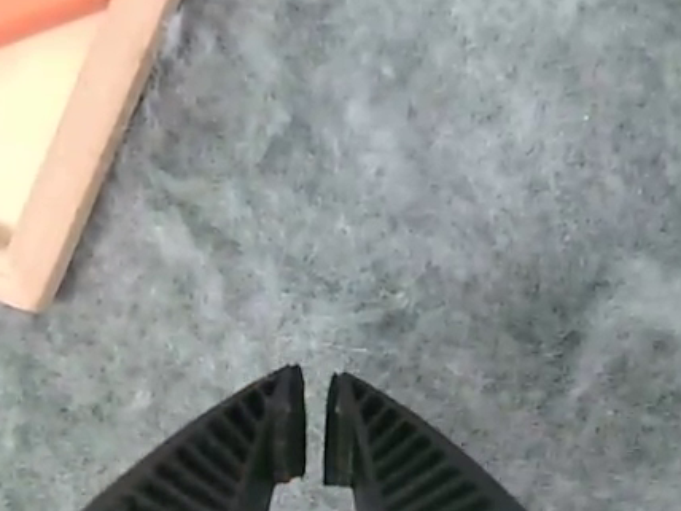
Roughly how far is the spot at (x=123, y=429) from the spot at (x=88, y=196) in the actual scene? (Unit: mm)
49 millimeters
Estimate how far from the lens the spot at (x=576, y=476) is. (Unit: mm)
158 millimeters
I'd like to know the distance between the spot at (x=576, y=476) and the spot at (x=258, y=319). (Unit: mm)
79 millimeters
How far is the spot at (x=88, y=196) from me, looking through this camera? (Unit: mm)
148 millimeters
How far away from the viewer does the spot at (x=611, y=317) sit? (Unit: mm)
158 millimeters
The spot at (x=123, y=429) — depth? (Unit: mm)
153 millimeters
